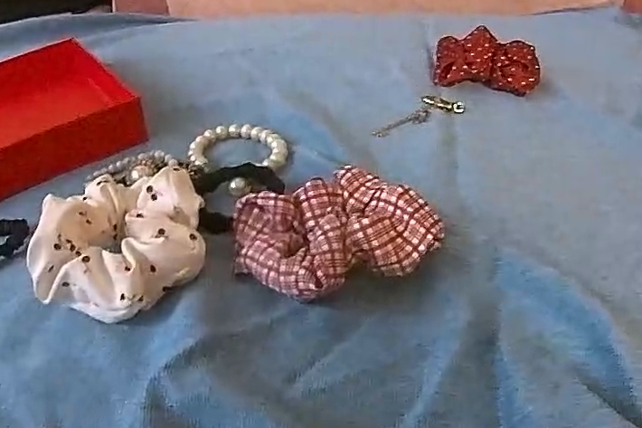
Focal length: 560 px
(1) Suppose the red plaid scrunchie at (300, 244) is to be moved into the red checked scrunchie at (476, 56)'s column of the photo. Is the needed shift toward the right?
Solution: yes
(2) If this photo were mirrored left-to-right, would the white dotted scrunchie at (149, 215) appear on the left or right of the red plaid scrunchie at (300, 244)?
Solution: right
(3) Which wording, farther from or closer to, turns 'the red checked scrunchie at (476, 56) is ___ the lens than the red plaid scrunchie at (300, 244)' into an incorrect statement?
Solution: closer to
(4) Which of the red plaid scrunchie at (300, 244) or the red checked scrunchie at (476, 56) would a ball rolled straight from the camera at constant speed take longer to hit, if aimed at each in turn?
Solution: the red checked scrunchie
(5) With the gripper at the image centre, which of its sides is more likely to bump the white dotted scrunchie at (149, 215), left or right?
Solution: left
